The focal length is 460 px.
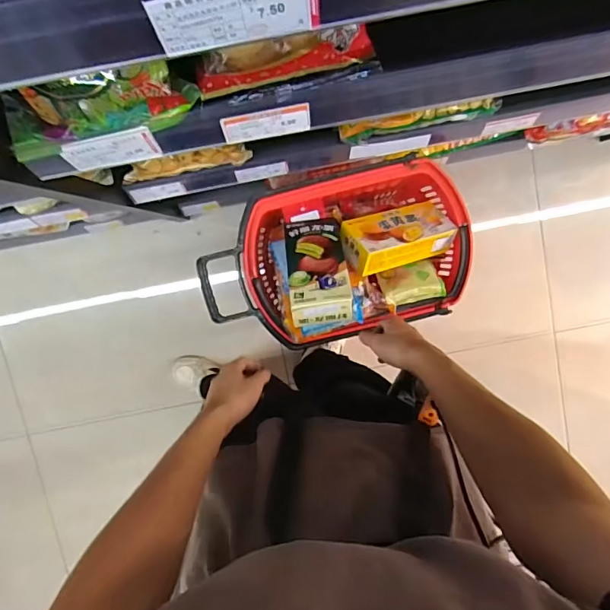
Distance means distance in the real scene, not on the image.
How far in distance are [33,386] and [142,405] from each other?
0.315m

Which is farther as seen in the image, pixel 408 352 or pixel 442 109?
pixel 442 109

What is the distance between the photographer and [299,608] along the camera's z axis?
243 mm

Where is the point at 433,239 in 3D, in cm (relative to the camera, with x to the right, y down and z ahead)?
(26.4, -13.5, 94.8)

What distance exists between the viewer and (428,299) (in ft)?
3.215

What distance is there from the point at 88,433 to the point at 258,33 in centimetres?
141.2

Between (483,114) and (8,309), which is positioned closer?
(483,114)

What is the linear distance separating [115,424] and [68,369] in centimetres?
23.8

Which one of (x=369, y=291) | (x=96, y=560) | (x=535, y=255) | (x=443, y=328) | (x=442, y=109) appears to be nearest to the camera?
(x=96, y=560)

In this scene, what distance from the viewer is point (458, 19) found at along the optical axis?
1.874 ft

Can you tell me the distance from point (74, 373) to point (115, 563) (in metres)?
1.142

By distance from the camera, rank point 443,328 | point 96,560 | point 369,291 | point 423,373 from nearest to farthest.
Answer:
point 96,560
point 423,373
point 369,291
point 443,328

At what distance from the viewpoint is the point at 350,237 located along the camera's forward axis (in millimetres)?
934

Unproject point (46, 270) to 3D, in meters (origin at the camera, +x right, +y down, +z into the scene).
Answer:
(-0.773, -0.103, 1.381)

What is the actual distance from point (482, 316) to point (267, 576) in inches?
51.40

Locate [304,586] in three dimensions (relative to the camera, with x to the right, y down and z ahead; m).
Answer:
(0.000, 0.159, 0.260)

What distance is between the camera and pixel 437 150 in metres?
1.094

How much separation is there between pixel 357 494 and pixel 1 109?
0.521 meters

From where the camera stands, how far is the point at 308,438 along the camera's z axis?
1.687 feet

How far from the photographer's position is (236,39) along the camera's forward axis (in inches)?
11.24

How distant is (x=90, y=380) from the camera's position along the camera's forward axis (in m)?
1.387

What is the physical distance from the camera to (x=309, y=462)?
468mm

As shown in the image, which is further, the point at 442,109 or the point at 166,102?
the point at 442,109
